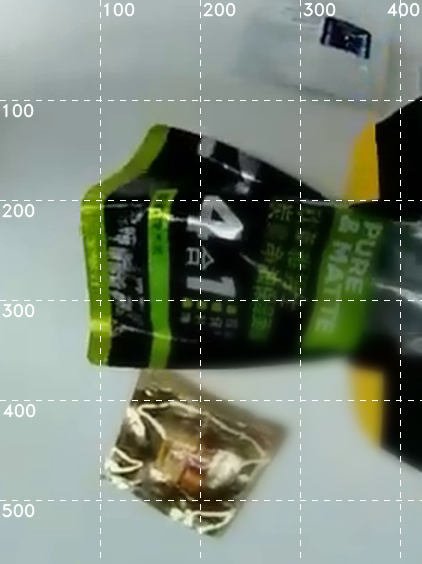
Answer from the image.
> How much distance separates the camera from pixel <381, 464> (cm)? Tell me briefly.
The z-distance from the camera to pixel <381, 464> is 12.0cm.
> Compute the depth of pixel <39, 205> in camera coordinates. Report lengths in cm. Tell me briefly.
From where the picture was taken, pixel <39, 205> is about 14.9cm away.
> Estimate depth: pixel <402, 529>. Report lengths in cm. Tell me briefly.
The depth of pixel <402, 529> is 11.5cm.
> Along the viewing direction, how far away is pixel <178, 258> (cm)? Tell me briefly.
The z-distance from the camera to pixel <178, 258> is 9.9cm.
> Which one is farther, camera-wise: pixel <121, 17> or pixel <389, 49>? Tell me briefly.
Seen from the camera, of pixel <121, 17> and pixel <389, 49> the further one is pixel <121, 17>.
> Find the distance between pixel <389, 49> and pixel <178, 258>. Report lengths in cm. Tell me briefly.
Pixel <178, 258> lies at a distance from pixel <389, 49> of about 13.8cm.
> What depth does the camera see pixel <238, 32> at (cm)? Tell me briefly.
The camera sees pixel <238, 32> at a depth of 13.4cm.
